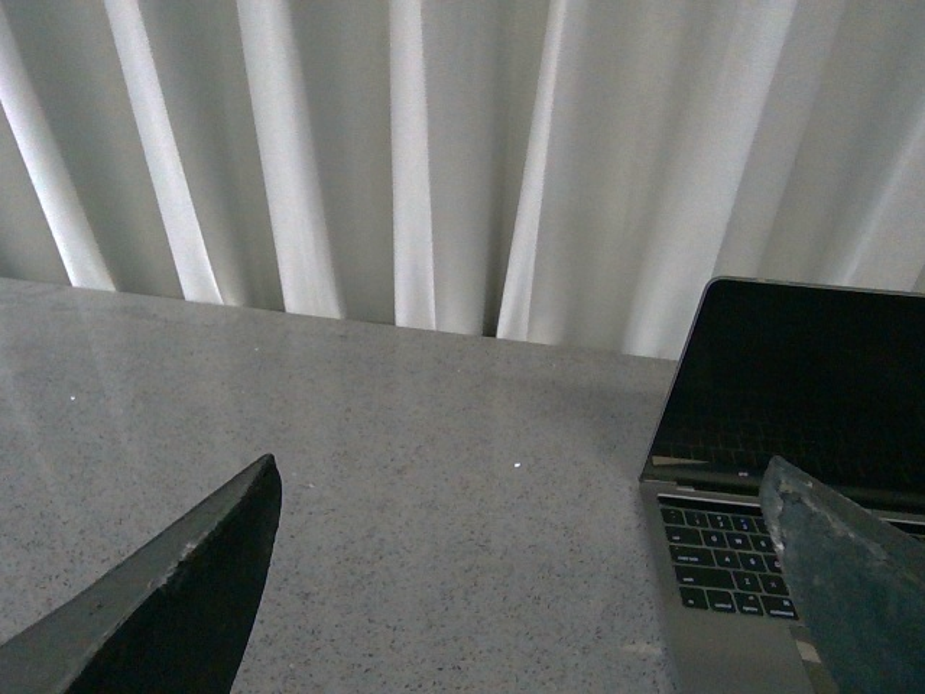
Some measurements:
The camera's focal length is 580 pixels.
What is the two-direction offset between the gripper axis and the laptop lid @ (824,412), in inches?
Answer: Move 10.4 inches to the right and 7.2 inches down.
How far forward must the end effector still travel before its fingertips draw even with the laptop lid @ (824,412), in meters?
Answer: Something like 0.272 meters.
